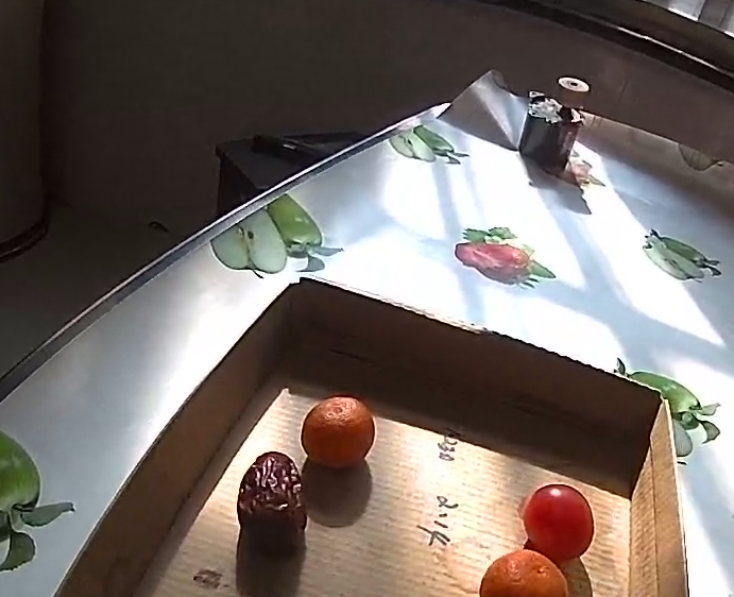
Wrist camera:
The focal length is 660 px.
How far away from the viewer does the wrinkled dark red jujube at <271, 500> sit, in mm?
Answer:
about 229 mm
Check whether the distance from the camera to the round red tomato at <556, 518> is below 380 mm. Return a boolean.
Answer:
true
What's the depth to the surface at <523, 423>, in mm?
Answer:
about 316 mm
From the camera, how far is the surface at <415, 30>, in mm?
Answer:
about 1339 mm
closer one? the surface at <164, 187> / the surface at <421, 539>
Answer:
the surface at <421, 539>
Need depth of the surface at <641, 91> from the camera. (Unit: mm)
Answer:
about 1197 mm
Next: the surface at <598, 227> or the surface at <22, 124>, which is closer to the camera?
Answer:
the surface at <598, 227>
